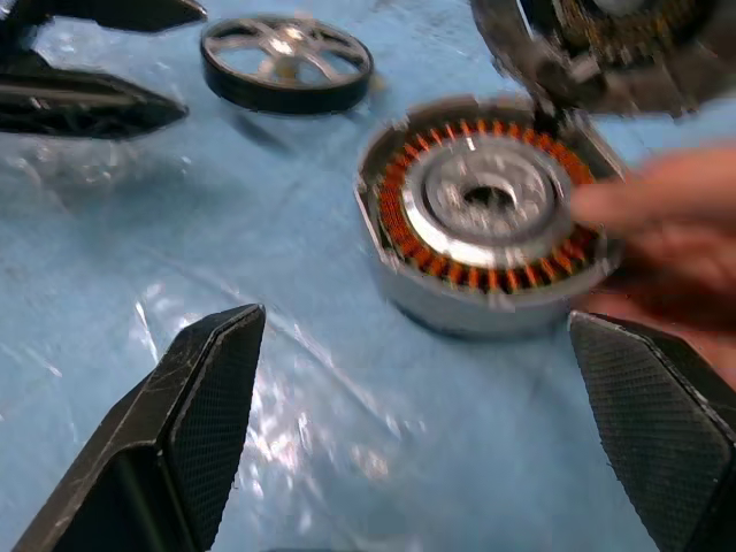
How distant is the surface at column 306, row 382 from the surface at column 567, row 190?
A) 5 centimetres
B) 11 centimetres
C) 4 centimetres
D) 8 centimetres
B

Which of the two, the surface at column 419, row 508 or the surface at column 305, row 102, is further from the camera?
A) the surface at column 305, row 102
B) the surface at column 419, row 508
A

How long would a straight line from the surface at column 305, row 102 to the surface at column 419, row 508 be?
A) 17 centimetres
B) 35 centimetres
A

